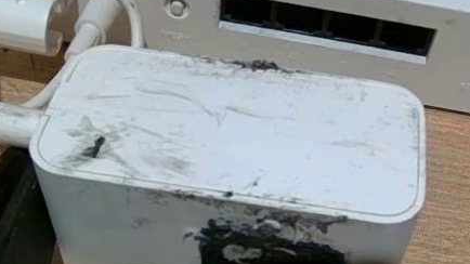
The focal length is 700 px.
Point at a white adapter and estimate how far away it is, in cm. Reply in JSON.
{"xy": [229, 168], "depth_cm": 9.2}
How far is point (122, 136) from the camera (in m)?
0.095
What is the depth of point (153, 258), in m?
0.104
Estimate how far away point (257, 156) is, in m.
0.093
